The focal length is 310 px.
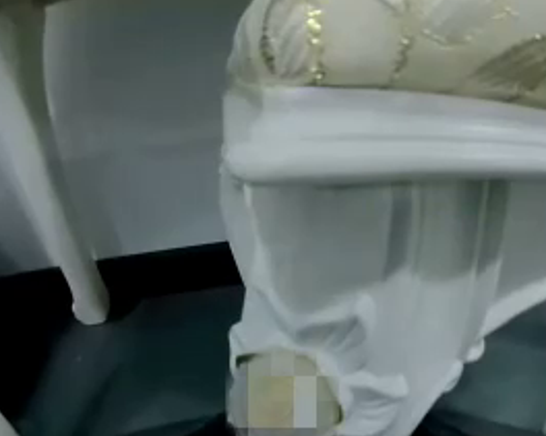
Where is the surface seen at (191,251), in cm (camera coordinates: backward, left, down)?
(-60.1, 15.9, 6.2)

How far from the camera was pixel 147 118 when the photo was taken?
0.489 metres

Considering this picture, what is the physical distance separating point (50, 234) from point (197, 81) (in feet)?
1.100

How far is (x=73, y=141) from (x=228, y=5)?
0.320 m

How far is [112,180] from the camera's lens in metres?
0.524

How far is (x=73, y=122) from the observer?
0.472m

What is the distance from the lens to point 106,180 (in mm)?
523

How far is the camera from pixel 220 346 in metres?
0.485

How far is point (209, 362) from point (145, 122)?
15.45 inches

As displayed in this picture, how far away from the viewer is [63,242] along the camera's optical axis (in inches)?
18.66

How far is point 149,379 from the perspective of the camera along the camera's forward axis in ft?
1.428

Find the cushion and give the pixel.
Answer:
(476, 46)

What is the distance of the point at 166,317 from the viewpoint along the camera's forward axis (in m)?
0.550

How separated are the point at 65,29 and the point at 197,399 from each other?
57.5cm

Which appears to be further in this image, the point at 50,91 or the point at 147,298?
the point at 147,298

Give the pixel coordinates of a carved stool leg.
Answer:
(313,397)

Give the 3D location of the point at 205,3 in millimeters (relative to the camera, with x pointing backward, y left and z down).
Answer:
(-415, 101, -309)

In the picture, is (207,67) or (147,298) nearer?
(207,67)
